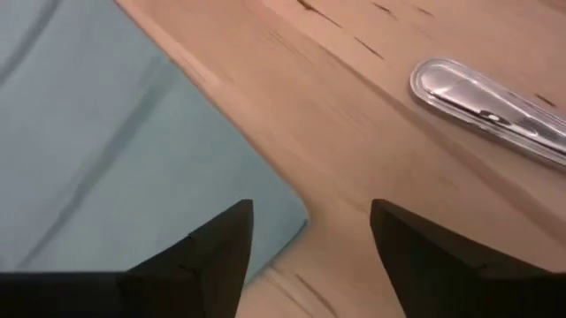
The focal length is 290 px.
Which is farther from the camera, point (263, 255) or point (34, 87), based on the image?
point (34, 87)

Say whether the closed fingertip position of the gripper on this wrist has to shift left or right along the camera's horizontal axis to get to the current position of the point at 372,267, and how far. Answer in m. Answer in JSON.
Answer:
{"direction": "right", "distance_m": 0.026}

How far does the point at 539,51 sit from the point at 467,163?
48 mm

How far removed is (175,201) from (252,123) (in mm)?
60

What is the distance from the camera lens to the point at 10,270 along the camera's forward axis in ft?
0.630

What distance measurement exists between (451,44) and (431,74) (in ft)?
0.047

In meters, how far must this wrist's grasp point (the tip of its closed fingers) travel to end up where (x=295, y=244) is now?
0.029

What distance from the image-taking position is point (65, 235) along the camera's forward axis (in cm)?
17.8

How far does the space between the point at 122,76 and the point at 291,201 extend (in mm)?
130

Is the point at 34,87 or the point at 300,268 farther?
the point at 34,87

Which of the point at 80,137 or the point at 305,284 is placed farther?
the point at 80,137

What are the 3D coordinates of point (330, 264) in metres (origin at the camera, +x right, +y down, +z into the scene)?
(0.020, 0.045, 0.125)

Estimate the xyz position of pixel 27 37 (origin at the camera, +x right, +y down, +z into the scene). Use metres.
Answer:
(-0.185, -0.089, 0.205)

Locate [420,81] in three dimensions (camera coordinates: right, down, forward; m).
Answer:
(0.056, -0.033, 0.118)

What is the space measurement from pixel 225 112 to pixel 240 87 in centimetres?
1.5

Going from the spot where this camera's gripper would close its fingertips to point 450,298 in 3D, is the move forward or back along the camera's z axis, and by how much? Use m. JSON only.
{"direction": "back", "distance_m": 0.046}

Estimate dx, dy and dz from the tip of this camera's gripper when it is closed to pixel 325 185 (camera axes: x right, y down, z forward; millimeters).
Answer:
(7, -8, 19)

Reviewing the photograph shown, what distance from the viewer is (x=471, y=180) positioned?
0.110m

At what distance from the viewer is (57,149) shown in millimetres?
186

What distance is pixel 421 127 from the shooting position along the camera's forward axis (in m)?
0.117

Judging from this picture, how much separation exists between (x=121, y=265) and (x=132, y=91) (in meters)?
0.101

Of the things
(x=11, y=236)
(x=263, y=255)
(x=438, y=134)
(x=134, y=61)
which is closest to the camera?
(x=438, y=134)

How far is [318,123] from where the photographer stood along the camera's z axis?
131 mm

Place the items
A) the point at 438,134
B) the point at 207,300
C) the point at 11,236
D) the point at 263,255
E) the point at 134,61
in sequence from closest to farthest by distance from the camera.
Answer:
the point at 207,300
the point at 438,134
the point at 263,255
the point at 134,61
the point at 11,236

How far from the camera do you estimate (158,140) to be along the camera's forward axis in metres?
0.160

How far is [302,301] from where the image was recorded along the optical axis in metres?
0.128

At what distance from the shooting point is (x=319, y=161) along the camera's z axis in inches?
5.11
